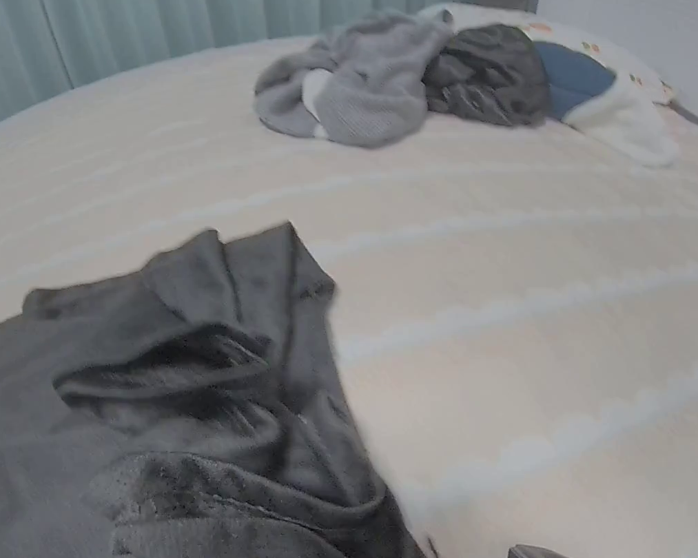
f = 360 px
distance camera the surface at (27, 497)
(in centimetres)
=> Maybe 9.7 centimetres.
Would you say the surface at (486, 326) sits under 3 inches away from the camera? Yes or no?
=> No
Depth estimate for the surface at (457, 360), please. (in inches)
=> Approximately 6.3 inches.
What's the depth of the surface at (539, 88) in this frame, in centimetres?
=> Somewhere near 39.2 centimetres.
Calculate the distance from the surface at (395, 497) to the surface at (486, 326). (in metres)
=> Looks like 0.099 metres.
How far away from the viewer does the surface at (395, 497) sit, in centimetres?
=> That's 11.4 centimetres.
